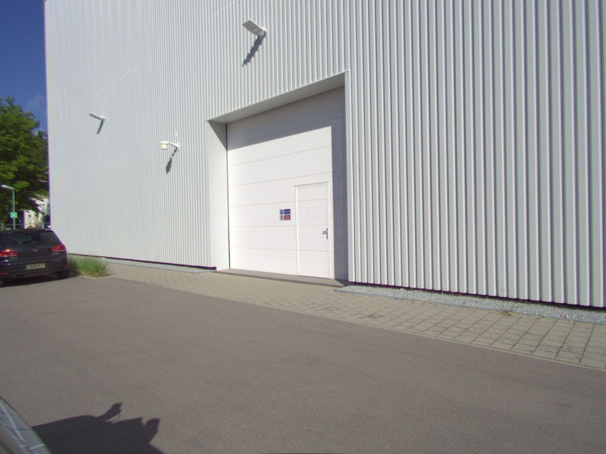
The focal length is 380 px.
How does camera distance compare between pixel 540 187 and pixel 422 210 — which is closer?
pixel 540 187

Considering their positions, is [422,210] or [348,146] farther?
[348,146]

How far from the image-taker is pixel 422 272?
6671 mm

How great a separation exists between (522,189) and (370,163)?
271cm

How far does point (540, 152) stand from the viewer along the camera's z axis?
5.45 m

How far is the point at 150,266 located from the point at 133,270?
0.80 meters

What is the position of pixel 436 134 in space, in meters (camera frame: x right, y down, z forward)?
(2.30, -1.54, 6.47)

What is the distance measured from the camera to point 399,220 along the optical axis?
22.9 feet

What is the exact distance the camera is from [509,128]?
570 centimetres

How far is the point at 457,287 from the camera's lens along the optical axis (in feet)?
20.5

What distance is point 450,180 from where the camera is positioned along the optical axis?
6.36 m

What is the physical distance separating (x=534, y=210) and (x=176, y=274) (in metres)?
9.19

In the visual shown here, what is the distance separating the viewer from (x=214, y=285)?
8942 millimetres

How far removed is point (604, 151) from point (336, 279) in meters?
5.45

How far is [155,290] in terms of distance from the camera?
8639 millimetres

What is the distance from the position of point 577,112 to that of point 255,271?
808 cm

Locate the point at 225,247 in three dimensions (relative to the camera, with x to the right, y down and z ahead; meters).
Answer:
(-2.35, 0.63, 11.55)

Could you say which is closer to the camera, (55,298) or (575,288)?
(575,288)

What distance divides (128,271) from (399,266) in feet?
30.9

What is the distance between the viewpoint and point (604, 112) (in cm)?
492

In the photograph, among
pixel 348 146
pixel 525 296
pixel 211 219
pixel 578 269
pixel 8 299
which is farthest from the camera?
pixel 211 219

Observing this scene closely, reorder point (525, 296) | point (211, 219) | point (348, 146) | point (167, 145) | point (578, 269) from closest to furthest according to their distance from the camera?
1. point (578, 269)
2. point (525, 296)
3. point (348, 146)
4. point (211, 219)
5. point (167, 145)

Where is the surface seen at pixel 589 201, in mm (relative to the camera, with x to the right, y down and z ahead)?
(3866, -330, 5066)
